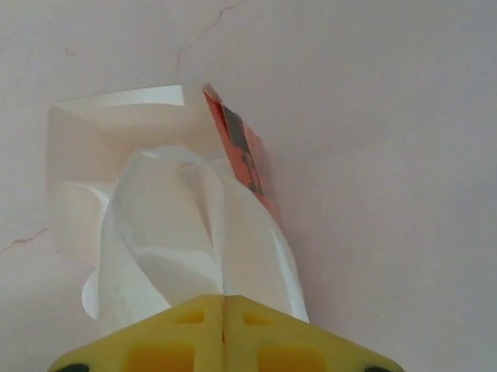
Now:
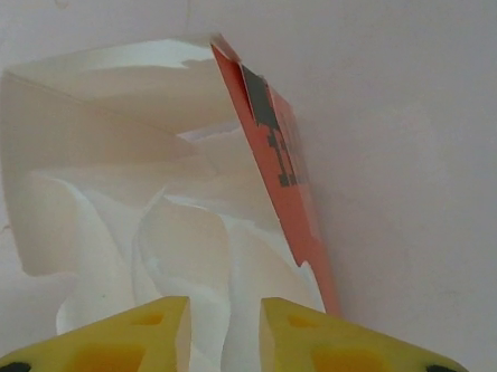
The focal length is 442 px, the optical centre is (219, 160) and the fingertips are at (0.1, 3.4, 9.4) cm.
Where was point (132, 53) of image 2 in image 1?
[143, 94]
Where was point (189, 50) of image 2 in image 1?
[185, 93]
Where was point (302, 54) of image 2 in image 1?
[271, 97]
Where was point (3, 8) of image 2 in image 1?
[21, 54]
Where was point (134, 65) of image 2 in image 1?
[144, 103]
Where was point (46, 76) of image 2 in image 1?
[80, 110]
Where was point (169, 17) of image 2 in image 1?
[162, 65]
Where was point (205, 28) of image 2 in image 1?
[193, 75]
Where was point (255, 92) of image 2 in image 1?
[232, 124]
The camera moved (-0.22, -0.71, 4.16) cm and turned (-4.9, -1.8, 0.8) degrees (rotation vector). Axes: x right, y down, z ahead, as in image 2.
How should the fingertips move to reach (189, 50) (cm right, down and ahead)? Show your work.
Same point in image 1: (185, 93)
Lens distortion: too large to triangulate
Estimated depth ≈ 9.8 cm
Right of the camera = (x − centre x) × depth / focal length = (189 − 219) × 9.8 / 442 = -0.7 cm
Down from the camera = (y − centre y) × depth / focal length = (50 − 160) × 9.8 / 442 = -2.4 cm
Offset = (right, down, depth) − fingertips = (-0.7, -2.4, 9.8) − (0.1, 3.4, 9.4) = (-0.8, -5.8, 0.4) cm
Between the fingers? no
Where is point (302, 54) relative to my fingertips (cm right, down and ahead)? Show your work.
Same point in image 1: (271, 97)
Lens distortion: small
With the camera's turn undone = (271, 97) rotated by (4.9, 1.8, -0.8) degrees = (285, 57)
Shift in x = 285 − 302 = -17 px
Pixels from centre = 285 − 219 = 66 px
Depth = (focal length × move right − pixels from centre × move ahead) / shift = (442 × (-0.22) − 66 × 4.16) / (-17) = (-97.24 − 274.56) / (-17) = -371.8 / (-17) = 21.9 cm
Right of the camera = (x − centre x) × depth / focal length = (302 − 219) × 21.9 / 442 = 4.1 cm
Down from the camera = (y − centre y) × depth / focal length = (54 − 160) × 21.9 / 442 = -5.3 cm
Offset = (right, down, depth) − fingertips = (4.1, -5.3, 21.9) − (0.1, 3.4, 9.4) = (4.0, -8.7, 12.5) cm
Between the fingers? no
